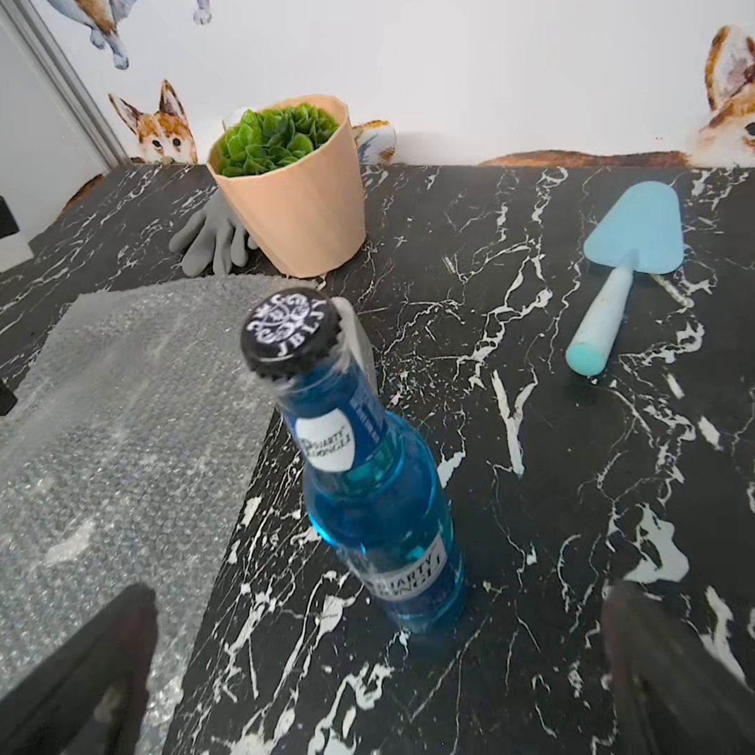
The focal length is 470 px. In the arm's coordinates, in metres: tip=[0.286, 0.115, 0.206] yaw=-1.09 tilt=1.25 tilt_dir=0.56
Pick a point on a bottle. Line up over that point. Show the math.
Bottle: at (378, 506)
Where the gripper would land: (477, 744)
Gap right in the picture ≈ -0.016 m
Gap up in the picture ≈ 0.049 m
Picture right, in the arm's axes = (cos(yaw), sin(yaw)) = (cos(-1.09), sin(-1.09)) = (0.462, -0.887)
Picture up, in the arm's axes = (-sin(yaw), cos(yaw)) = (0.887, 0.462)
Move = gap right · picture right + gap up · picture up = -0.016 · (0.462, -0.887) + 0.049 · (0.887, 0.462) = (0.036, 0.037) m
Goal = tip + move = (0.286, 0.115) + (0.036, 0.037) = (0.322, 0.152) m
Length of the move = √(0.036² + 0.037²) = 0.052 m
Lined up to begin with (within 0.02 m)? 0.052 ≥ 0.02, so no
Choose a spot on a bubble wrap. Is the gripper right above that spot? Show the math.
Bubble wrap: at (96, 494)
Where the gripper would land: (477, 744)
Gap right in the picture ≈ -0.289 m
Gap up in the picture ≈ 0.153 m
Picture right, in the arm's axes = (cos(yaw), sin(yaw)) = (cos(-1.09), sin(-1.09)) = (0.462, -0.887)
Picture up, in the arm's axes = (-sin(yaw), cos(yaw)) = (0.887, 0.462)
Move = gap right · picture right + gap up · picture up = -0.289 · (0.462, -0.887) + 0.153 · (0.887, 0.462) = (0.002, 0.327) m
Goal = tip + move = (0.286, 0.115) + (0.002, 0.327) = (0.288, 0.442) m
Length of the move = √(0.002² + 0.327²) = 0.327 m
Lined up (within 0.02 m)? 0.327 ≥ 0.02, so no
